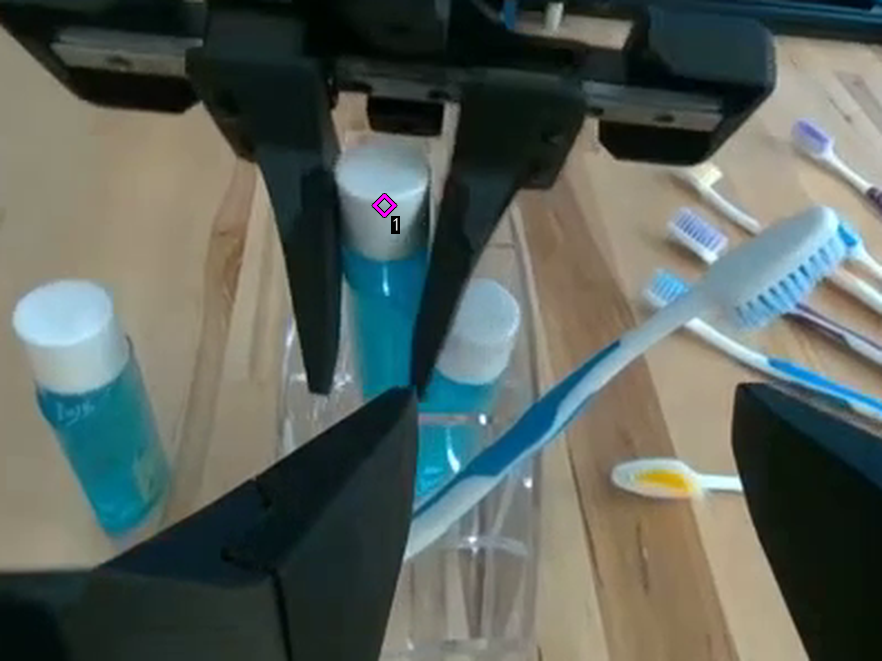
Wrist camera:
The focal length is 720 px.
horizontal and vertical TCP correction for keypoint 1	4 cm left, 2 cm up
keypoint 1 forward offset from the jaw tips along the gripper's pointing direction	6 cm
